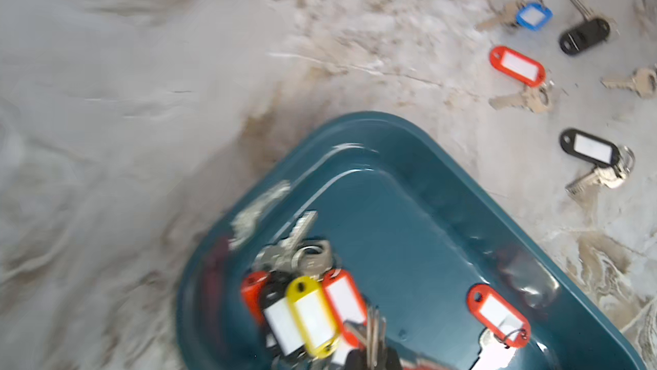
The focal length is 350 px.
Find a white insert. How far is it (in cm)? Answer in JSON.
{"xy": [593, 149], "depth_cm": 27.7}
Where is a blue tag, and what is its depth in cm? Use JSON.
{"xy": [535, 14], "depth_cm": 28.8}
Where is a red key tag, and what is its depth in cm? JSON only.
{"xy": [494, 311], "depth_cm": 23.8}
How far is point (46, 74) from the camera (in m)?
0.238
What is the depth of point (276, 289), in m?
0.220
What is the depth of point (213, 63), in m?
0.255
